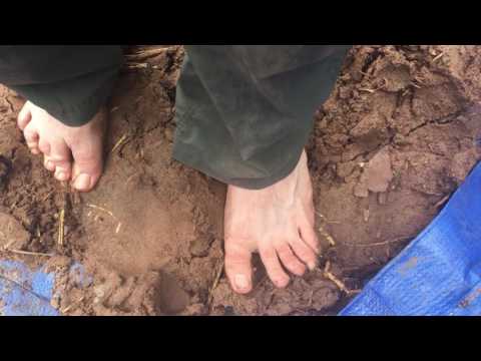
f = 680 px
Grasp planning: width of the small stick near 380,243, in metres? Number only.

0.004

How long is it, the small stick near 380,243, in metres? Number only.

0.080

